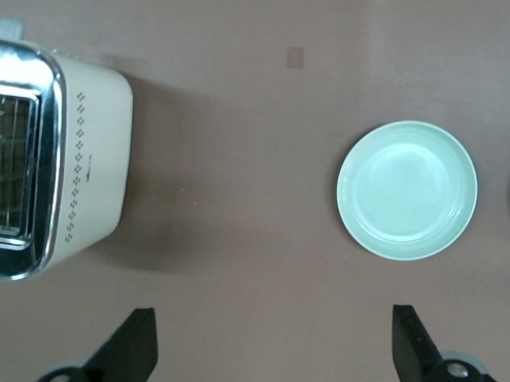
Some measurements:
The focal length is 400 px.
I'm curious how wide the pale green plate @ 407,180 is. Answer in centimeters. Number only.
19.8
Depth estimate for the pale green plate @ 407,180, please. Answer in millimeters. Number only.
576
